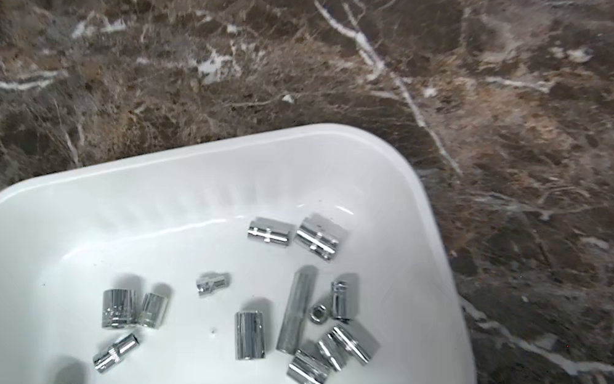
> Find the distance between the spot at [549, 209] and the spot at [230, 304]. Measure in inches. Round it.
I'd say 8 inches.
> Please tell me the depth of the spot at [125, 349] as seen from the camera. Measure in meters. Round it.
I'd say 0.23 meters.
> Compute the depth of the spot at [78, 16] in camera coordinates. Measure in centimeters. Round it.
About 34 centimeters.
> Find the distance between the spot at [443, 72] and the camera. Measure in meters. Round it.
Its depth is about 0.32 meters.
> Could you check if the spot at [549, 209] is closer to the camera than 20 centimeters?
nope
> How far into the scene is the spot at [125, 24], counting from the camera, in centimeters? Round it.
I'd estimate 33 centimeters.
